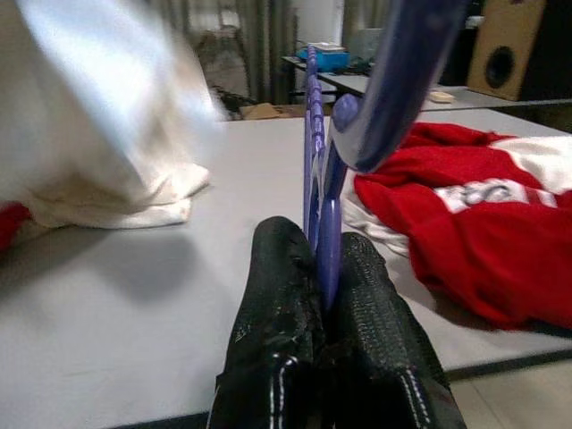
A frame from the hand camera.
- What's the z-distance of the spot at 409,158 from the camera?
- ~17.4 in
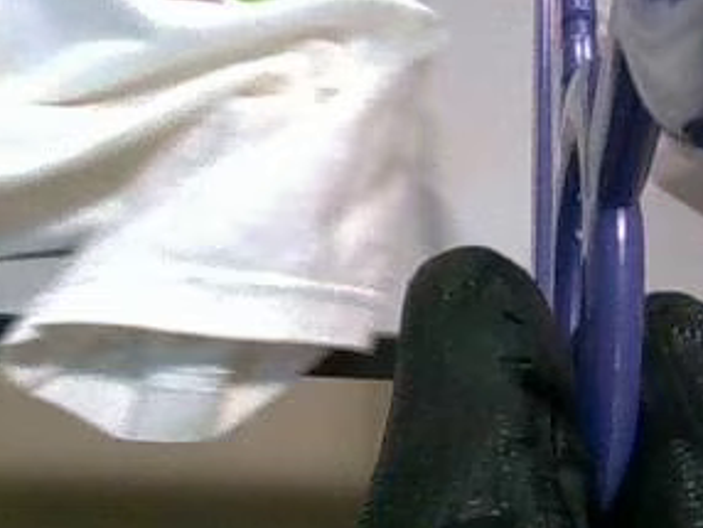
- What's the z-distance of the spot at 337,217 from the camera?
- ~9.8 in
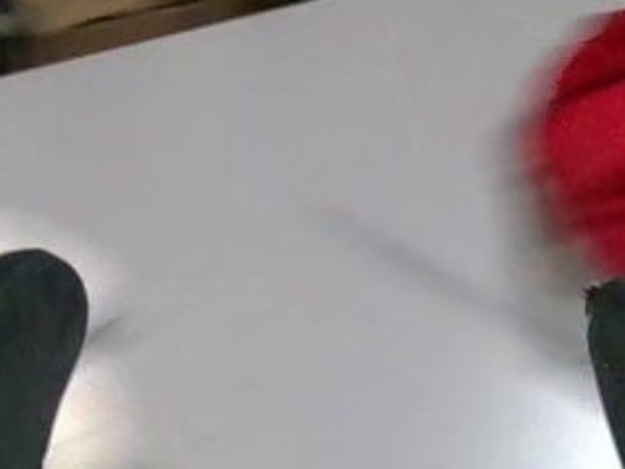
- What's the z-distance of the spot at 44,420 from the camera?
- ~3.4 in
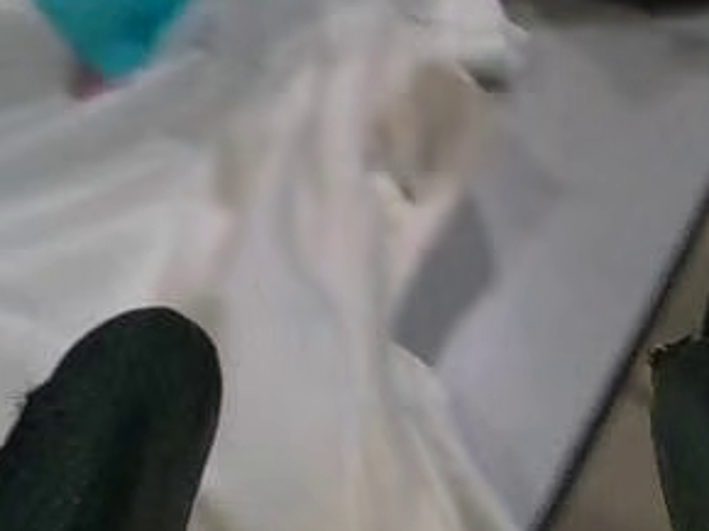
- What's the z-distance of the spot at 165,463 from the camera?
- ~3.2 in
